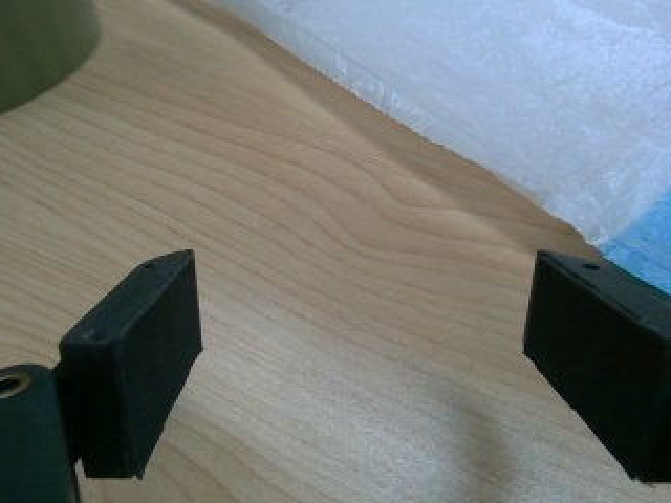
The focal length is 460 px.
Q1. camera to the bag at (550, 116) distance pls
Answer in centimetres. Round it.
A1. Approximately 20 centimetres.

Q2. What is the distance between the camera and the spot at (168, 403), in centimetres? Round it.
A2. Roughly 8 centimetres from the viewpoint.

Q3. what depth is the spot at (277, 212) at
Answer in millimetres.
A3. 165 millimetres from the camera.

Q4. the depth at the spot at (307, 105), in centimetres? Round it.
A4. It's roughly 21 centimetres from the lens.

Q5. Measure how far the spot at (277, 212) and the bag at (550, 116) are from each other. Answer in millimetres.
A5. 128 millimetres or so.

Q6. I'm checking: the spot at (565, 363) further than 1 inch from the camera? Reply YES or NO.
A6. YES

